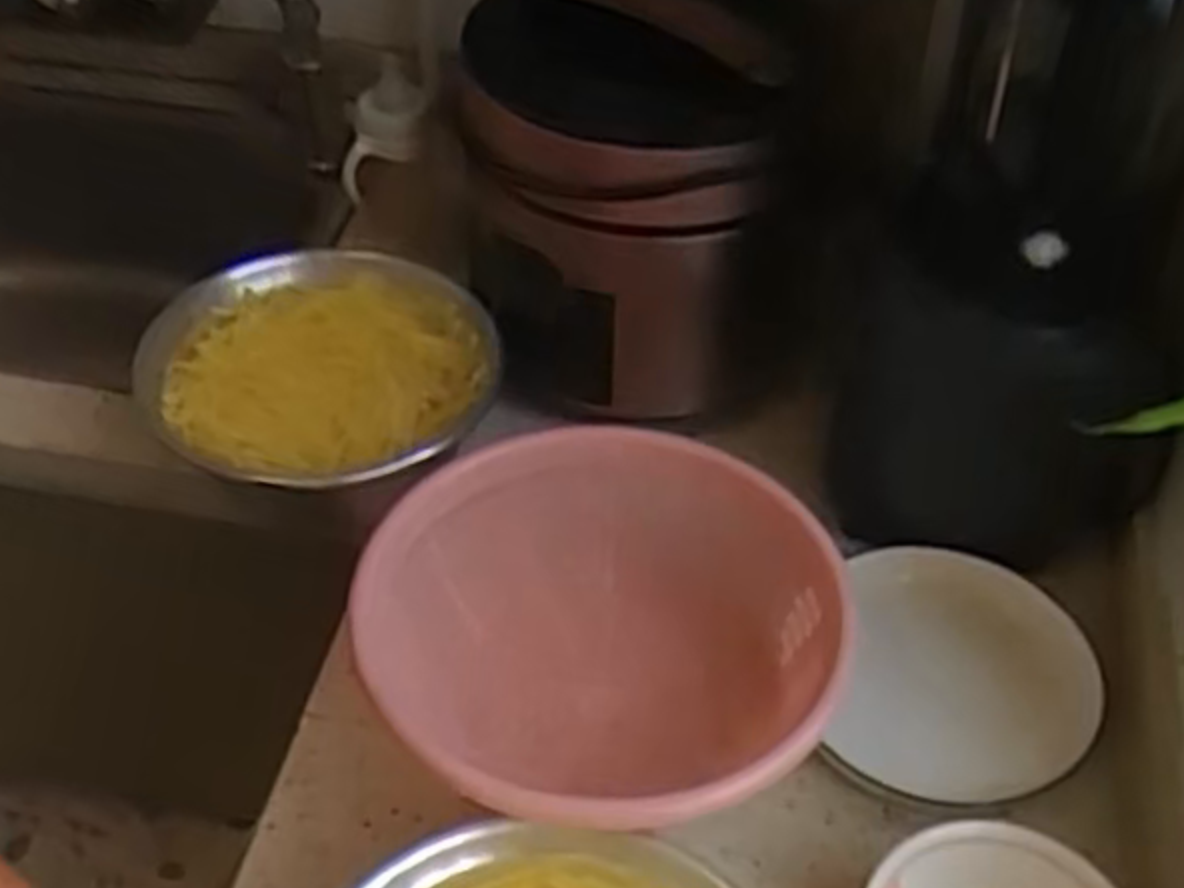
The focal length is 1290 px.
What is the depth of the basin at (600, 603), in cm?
80.4
